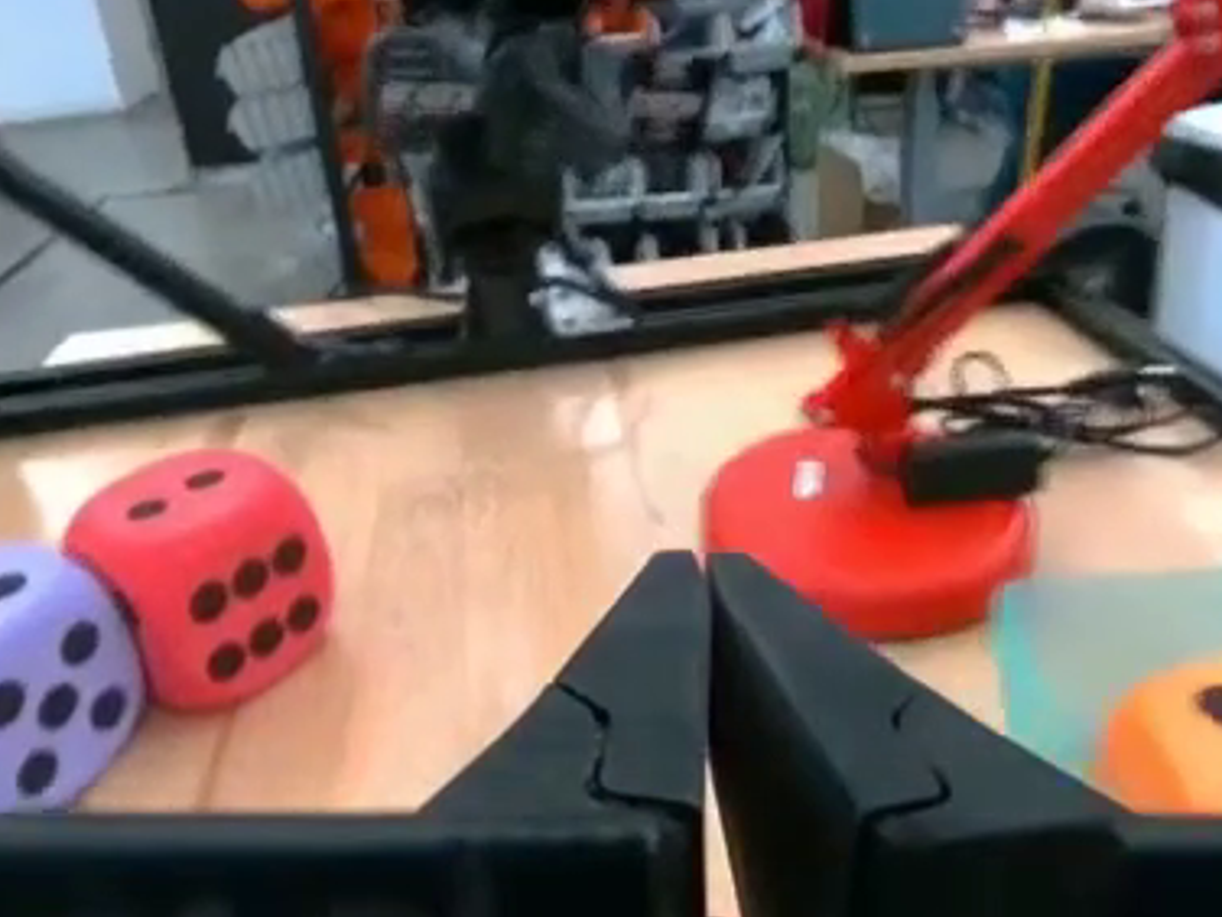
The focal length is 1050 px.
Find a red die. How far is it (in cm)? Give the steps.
Position in the image: (193, 534)
Edges: (150, 465), (277, 677)
Apparent size = sqrt((277 - 150)**2 + (677 - 465)**2) = 247 px
Physical size ~ 10.4 cm
Distance from the camera = focal length * physical size / apparent size = 1050 * 10.4 / 247 = 44.2 cm
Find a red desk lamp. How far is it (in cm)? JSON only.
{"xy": [901, 560], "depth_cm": 43.4}
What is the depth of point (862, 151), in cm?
289.5
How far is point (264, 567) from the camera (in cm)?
41.9
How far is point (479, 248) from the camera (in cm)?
68.1
